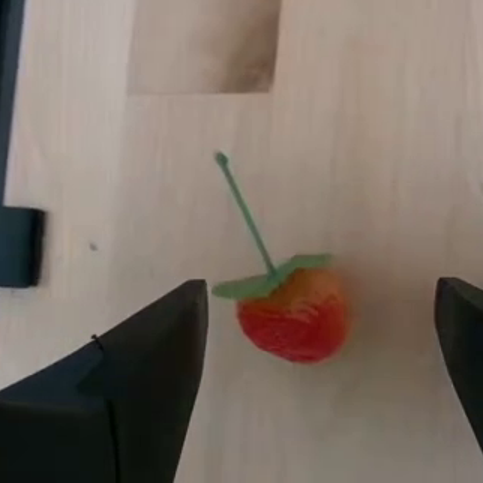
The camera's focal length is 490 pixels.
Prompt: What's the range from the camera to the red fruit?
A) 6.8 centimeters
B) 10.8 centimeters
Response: B

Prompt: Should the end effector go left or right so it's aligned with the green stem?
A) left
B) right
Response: A

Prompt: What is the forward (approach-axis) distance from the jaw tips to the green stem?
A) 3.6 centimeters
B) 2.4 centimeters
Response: A

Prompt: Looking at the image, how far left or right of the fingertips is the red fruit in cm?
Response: left: 0.6 centimeters

